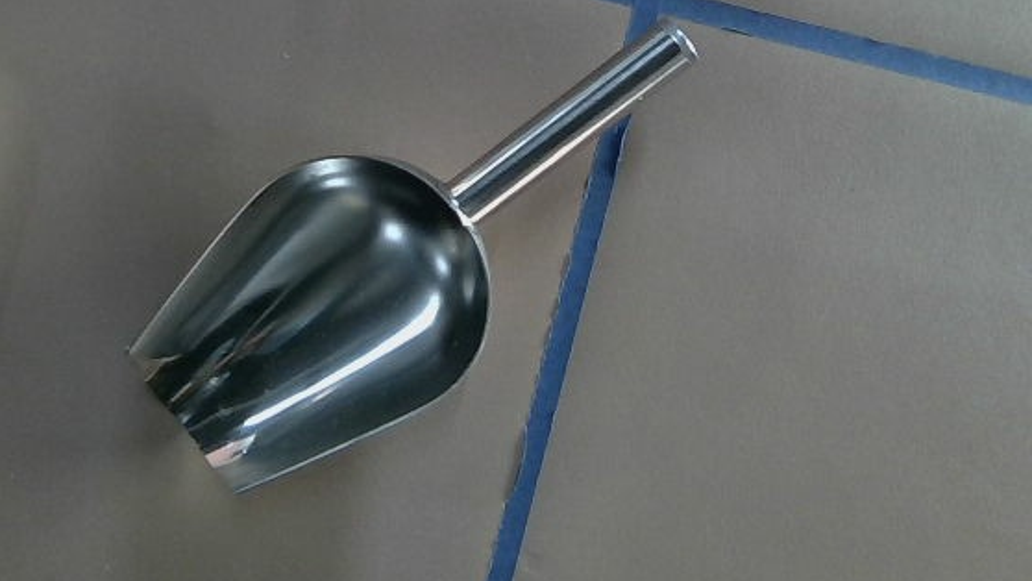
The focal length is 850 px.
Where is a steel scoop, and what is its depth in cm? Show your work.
Location: (331, 313)
Edge pixels: (182, 419), (686, 41)
Apparent size = √((686 − 182)² + (419 − 41)²) = 630 px
Physical size ≈ 23.2 cm
Depth = focal length × physical size ÷ apparent size = 850 × 23.2 ÷ 630 = 31.3 cm
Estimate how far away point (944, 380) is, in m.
0.34
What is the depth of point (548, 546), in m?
0.34
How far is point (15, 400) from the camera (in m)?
0.35
